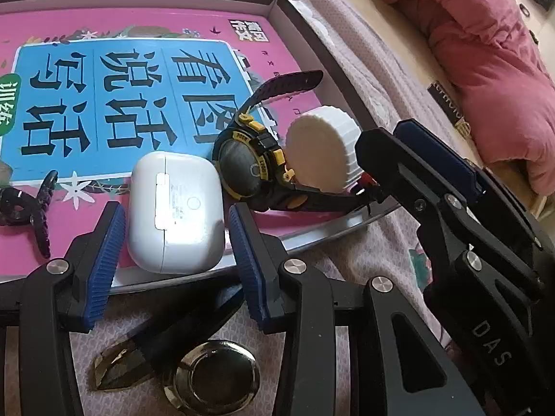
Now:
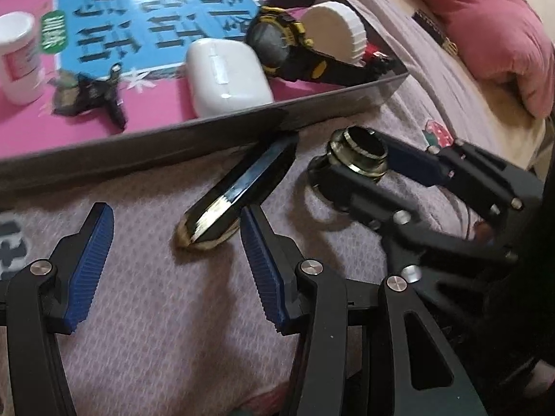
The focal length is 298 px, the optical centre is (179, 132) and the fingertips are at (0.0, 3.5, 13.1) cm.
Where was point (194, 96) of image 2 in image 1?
[129, 235]
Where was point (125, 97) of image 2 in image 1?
[57, 213]
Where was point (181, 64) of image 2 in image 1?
[129, 176]
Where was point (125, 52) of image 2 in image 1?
[70, 148]
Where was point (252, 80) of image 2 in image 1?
[200, 226]
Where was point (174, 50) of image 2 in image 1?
[127, 152]
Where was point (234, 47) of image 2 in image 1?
[193, 168]
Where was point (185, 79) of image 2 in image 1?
[127, 203]
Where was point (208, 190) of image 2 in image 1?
[130, 332]
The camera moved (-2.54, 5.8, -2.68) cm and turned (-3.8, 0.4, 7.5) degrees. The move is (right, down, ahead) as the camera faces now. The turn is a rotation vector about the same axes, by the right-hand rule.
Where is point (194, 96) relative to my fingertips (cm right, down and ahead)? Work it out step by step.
Match in image 1: (129, 235)
Lens distortion: small
With the camera's turn undone = (129, 235) rotated by (3.8, -0.4, -7.5) degrees = (140, 219)
Disparity in y = 219 − 96 = 123 px
Pixels from centre = 219 − 132 = 87 px
Depth = (focal length × move down − pixels from centre × move ahead) / disparity = (298 × 5.8 − 87 × (-2.68)) / 123 = (1728.4 − (-233.16)) / 123 = 1961.56 / 123 = 15.9 cm
Right of the camera = (x − centre x) × depth / focal length = (194 − 179) × 15.9 / 298 = 0.8 cm
Down from the camera = (y − centre y) × depth / focal length = (96 − 132) × 15.9 / 298 = -1.9 cm
Offset = (right, down, depth) − fingertips = (0.8, -1.9, 15.9) − (0.0, 3.5, 13.1) = (0.8, -5.4, 2.8) cm
Is that point where the fingertips would close? no
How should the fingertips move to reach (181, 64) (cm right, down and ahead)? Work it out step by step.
Match in image 1: (129, 176)
Lens distortion: small
With the camera's turn undone = (129, 176) rotated by (3.8, -0.4, -7.5) degrees = (132, 162)
Disparity in y = 162 − 64 = 98 px
Pixels from centre = 162 − 132 = 30 px
Depth = (focal length × move down − pixels from centre × move ahead) / disparity = (298 × 5.8 − 30 × (-2.68)) / 98 = (1728.4 − (-80.4)) / 98 = 1808.8 / 98 = 18.5 cm
Right of the camera = (x − centre x) × depth / focal length = (181 − 179) × 18.5 / 298 = 0.1 cm
Down from the camera = (y − centre y) × depth / focal length = (64 − 132) × 18.5 / 298 = -4.2 cm
Offset = (right, down, depth) − fingertips = (0.1, -4.2, 18.5) − (0.0, 3.5, 13.1) = (0.1, -7.7, 5.4) cm
Is that point where the fingertips would close? no
